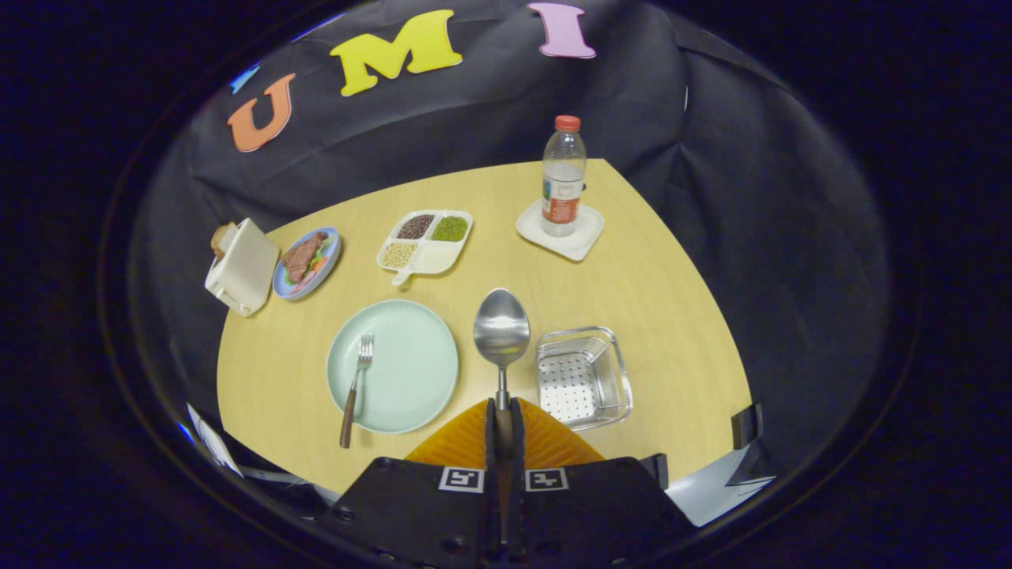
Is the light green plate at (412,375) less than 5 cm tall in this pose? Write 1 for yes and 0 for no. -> 1
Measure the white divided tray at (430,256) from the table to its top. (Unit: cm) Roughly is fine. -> About 2 cm
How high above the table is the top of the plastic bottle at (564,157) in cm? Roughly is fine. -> About 23 cm
